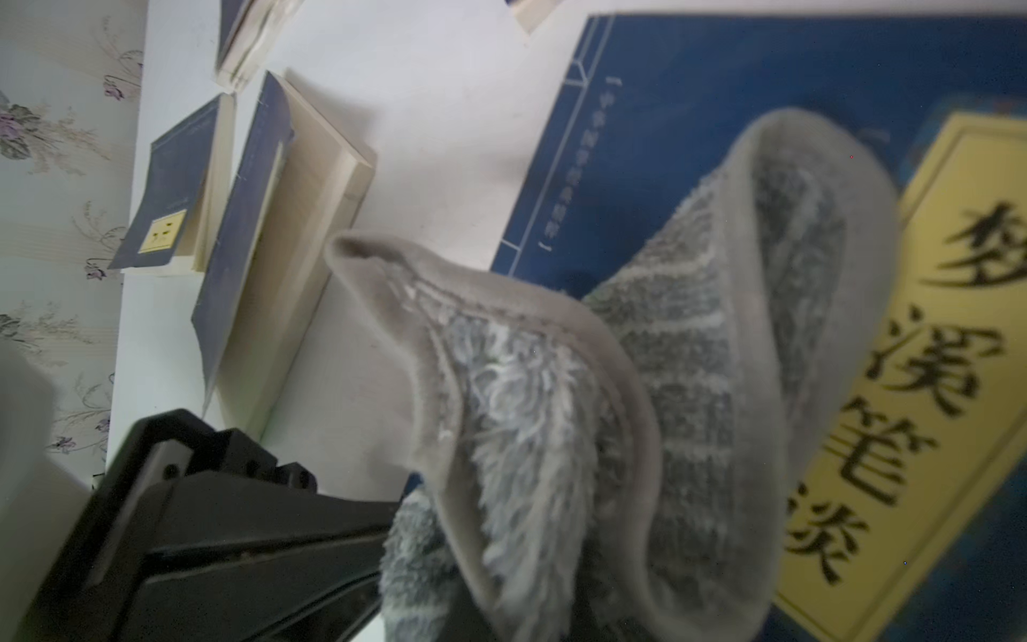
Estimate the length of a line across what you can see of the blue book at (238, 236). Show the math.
Real size ≈ 16.0 cm
Edges: (201, 359), (283, 91)
Size in pixels = sqrt((283 - 201)^2 + (359 - 91)^2) = 280 px
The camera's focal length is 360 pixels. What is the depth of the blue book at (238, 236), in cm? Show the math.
Depth = focal length * real size / size in pixels = 360 * 16.0 / 280 = 20.6 cm
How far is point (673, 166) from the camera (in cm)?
9.5
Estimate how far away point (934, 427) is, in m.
0.068
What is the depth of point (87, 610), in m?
0.075
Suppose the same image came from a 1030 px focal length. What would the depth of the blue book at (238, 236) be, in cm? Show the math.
Depth = focal length * real size / size in pixels = 1030 * 16.0 / 280 = 58.9 cm
